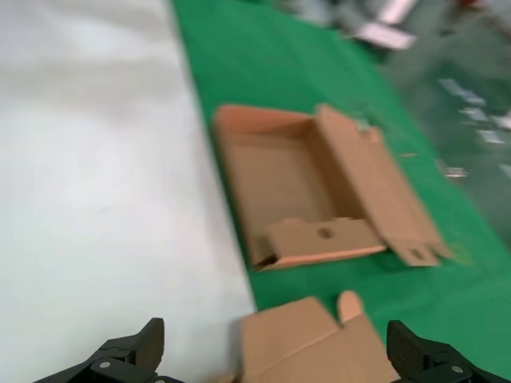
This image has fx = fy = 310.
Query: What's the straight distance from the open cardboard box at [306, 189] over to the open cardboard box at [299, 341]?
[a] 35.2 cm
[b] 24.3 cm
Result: [b]
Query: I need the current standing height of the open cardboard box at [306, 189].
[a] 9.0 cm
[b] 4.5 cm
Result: [b]
